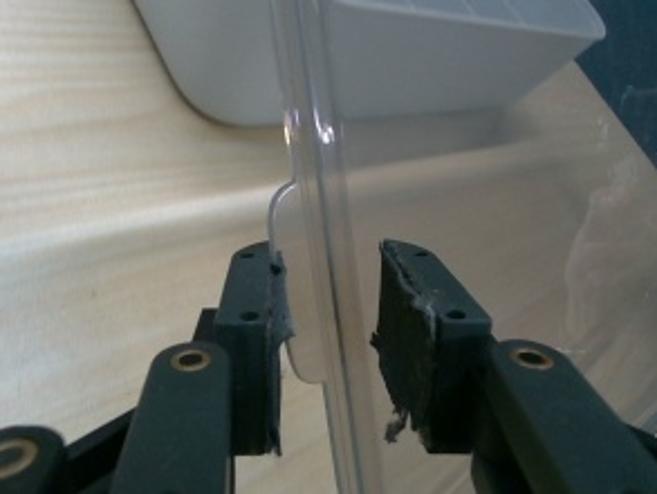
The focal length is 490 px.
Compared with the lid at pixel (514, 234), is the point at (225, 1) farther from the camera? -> nope
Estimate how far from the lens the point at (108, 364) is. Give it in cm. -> approx. 14.8 centimeters
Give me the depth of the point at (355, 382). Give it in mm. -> approx. 103 millimeters
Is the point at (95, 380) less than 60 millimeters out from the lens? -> nope
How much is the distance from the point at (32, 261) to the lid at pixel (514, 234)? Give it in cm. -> approx. 18.3 centimeters
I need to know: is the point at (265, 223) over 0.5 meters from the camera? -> nope
